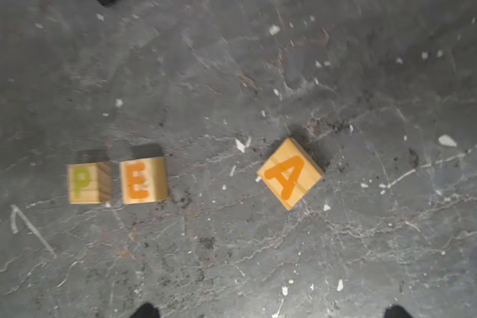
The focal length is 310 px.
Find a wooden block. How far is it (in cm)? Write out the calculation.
Position in the image: (290, 173)
Opposite edges: (271, 155), (307, 191)
Size in pixels = √((307 - 271)² + (191 - 155)²) = 51 px
Real size ≈ 3.0 cm
Depth = focal length · real size / size in pixels = 310 · 3.0 / 51 = 18.2 cm
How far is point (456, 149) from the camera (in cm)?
17.3
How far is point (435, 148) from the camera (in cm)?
17.7
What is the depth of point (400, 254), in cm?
18.3
